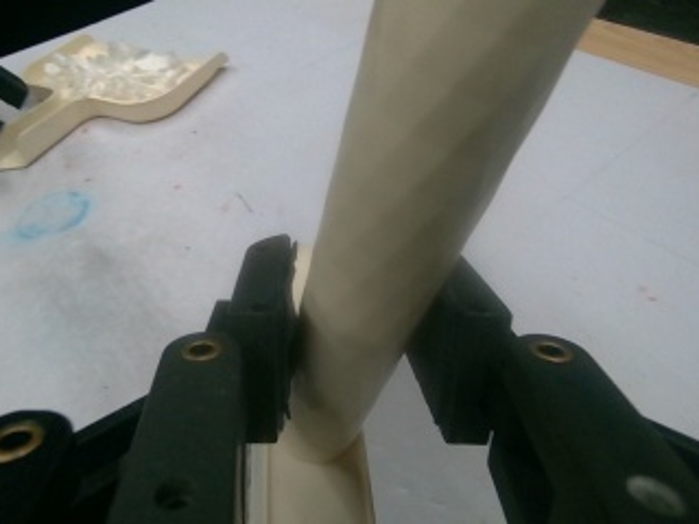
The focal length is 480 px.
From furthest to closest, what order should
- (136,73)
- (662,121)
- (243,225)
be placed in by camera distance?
1. (136,73)
2. (662,121)
3. (243,225)

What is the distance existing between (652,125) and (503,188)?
11.5 centimetres

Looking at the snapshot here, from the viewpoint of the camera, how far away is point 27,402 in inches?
8.38

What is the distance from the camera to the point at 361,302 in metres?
0.08

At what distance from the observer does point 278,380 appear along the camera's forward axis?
7.7 cm

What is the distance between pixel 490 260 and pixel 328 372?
18.3 centimetres

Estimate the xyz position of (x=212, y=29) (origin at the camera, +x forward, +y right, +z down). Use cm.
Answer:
(47.0, -13.9, -23.6)

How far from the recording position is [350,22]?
1.489 ft

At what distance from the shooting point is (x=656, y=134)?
1.030 feet

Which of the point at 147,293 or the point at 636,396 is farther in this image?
the point at 147,293

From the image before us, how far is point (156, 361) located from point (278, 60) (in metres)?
0.30

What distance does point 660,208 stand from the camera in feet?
0.89

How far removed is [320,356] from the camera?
0.292 ft

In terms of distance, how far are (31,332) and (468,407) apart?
247 mm

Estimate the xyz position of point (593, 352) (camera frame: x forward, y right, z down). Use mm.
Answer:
(217, 106, 40)

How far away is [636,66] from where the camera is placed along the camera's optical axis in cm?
39.9

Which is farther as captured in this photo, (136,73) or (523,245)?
(136,73)

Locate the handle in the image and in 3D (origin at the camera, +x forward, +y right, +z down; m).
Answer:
(354, 328), at (0.082, 0.001, 0.011)
